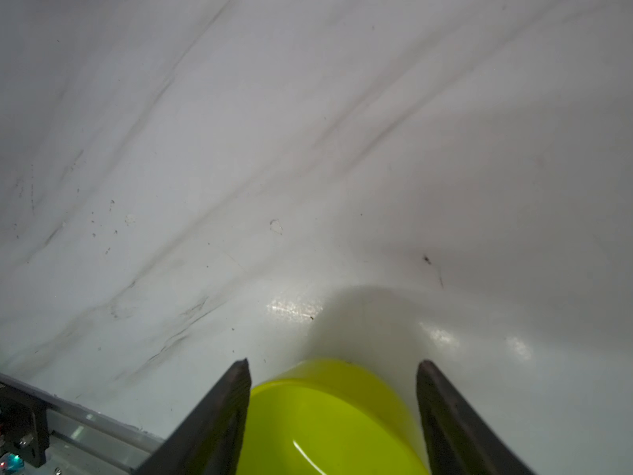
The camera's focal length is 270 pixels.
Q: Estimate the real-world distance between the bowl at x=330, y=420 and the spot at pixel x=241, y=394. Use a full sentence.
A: Measured point to point, the bowl at x=330, y=420 and the spot at pixel x=241, y=394 are 0.096 metres apart.
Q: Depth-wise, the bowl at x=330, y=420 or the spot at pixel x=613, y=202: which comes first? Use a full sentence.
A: In this photo, of the bowl at x=330, y=420 and the spot at pixel x=613, y=202, the one closer to the camera is the spot at pixel x=613, y=202.
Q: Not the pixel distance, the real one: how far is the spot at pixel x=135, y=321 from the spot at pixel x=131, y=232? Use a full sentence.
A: The spot at pixel x=131, y=232 lies at a distance from the spot at pixel x=135, y=321 of about 0.070 metres.
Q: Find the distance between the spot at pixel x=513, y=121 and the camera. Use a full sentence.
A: The spot at pixel x=513, y=121 lies at roughly 0.116 metres from the camera.
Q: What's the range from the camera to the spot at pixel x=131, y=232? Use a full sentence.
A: Looking through the camera, the spot at pixel x=131, y=232 is about 0.223 metres away.
